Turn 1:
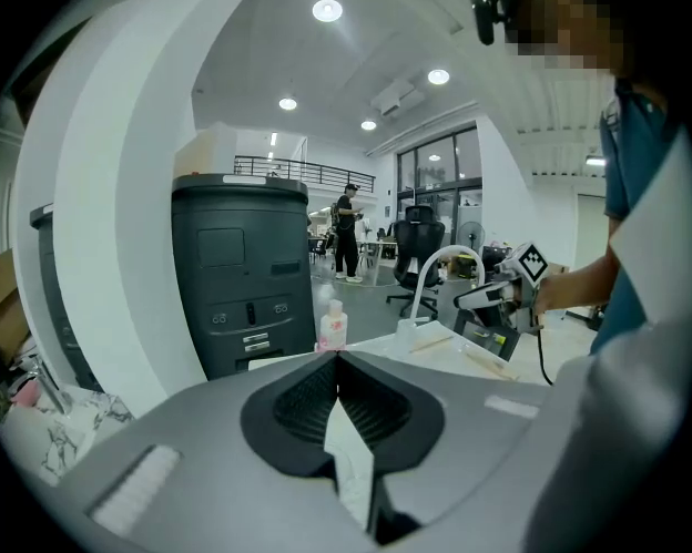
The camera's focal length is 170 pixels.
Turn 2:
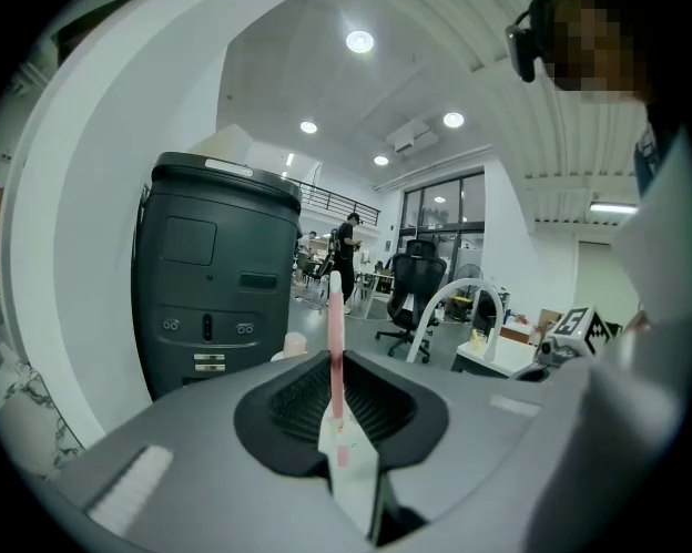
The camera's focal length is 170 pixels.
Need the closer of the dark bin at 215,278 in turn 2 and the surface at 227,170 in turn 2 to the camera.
surface at 227,170 in turn 2
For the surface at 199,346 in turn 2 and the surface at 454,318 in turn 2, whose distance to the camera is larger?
surface at 454,318 in turn 2
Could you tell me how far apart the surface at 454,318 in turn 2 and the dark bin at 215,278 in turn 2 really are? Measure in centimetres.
459.3
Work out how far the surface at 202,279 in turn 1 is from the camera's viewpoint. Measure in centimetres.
44.8
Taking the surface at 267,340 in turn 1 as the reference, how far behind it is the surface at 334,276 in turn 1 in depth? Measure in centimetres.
275.4
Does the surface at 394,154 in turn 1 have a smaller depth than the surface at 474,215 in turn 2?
No.
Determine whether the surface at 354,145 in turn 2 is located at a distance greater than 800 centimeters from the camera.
No.
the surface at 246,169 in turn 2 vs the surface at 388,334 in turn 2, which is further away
surface at 388,334 in turn 2
